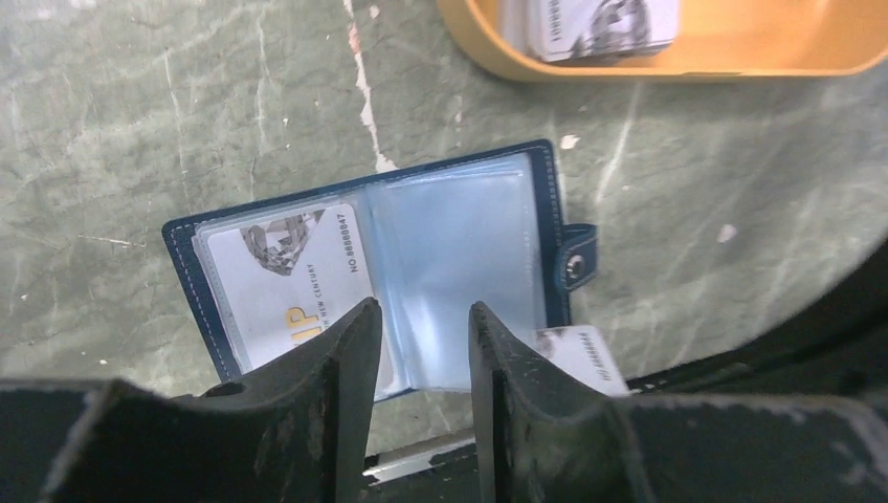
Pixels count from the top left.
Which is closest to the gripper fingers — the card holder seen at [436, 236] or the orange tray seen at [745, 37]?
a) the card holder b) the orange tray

a

